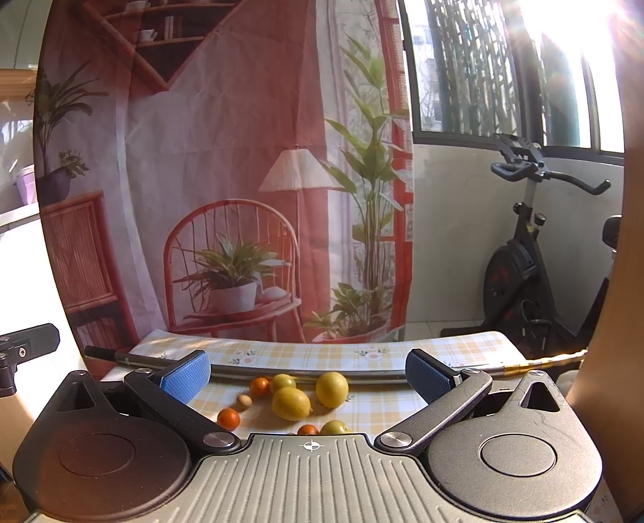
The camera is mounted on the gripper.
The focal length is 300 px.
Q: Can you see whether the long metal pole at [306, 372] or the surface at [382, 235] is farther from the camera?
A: The surface at [382, 235]
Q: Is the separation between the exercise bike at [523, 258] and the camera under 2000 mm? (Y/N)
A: Y
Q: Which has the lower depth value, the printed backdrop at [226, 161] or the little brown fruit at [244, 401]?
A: The little brown fruit
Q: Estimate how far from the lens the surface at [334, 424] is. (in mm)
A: 392 mm
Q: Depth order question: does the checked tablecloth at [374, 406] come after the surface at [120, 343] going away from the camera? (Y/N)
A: N
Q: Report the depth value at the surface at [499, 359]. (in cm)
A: 53.8 cm
